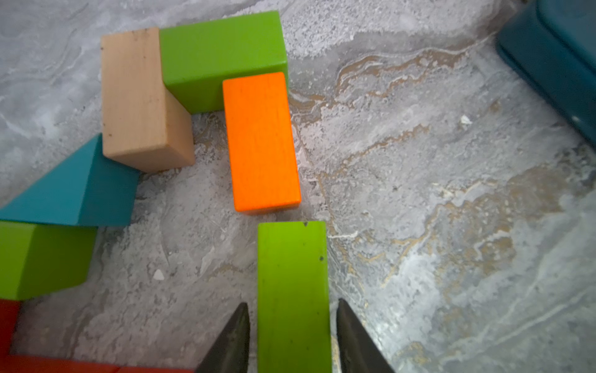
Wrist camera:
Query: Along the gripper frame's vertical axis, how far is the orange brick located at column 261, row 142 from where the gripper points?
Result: up: 64 mm
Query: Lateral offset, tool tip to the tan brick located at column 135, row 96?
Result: left: 72 mm
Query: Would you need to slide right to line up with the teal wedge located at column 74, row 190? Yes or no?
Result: no
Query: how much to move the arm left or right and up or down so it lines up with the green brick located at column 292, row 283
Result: left: 0 mm, then up: 17 mm
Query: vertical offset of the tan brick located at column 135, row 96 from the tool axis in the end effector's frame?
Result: up: 81 mm
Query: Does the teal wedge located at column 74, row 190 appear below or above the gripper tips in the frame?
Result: above
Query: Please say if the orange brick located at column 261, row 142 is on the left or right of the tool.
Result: left
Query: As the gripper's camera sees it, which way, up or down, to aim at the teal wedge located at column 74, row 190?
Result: up
